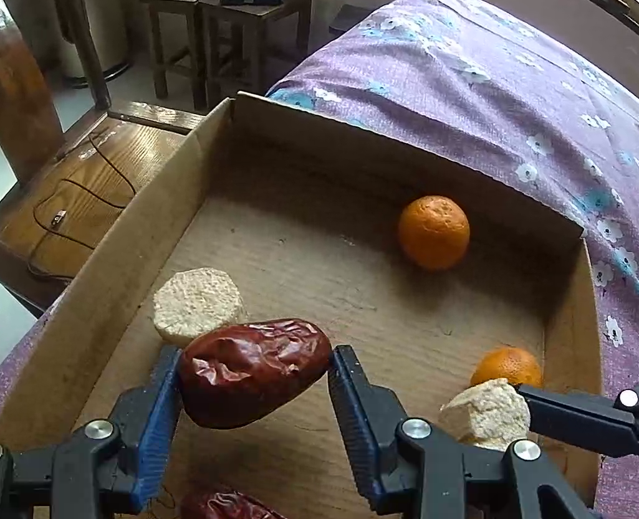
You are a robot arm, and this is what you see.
Can you tell how much farther the camera is from the purple flowered cover at (509, 96) than from the wrinkled red date at (253, 380) (centimeters)?
21.4
Please tell me whether the spot at (310, 91) or the spot at (5, 361) is farther from the camera.
spot at (310, 91)
How far from the camera would you say the cardboard box at (159, 202) is (centimeters)?
14.7
How far back from the lens is the single orange at (434, 232) (centimeters)?
16.7
Looking at this photo, what's the depth of the spot at (415, 71) (centimeters)?
30.6
What's the length of the vector from the cardboard box at (159, 202) to the single orange at (434, 232) (centimeters)?
11.9
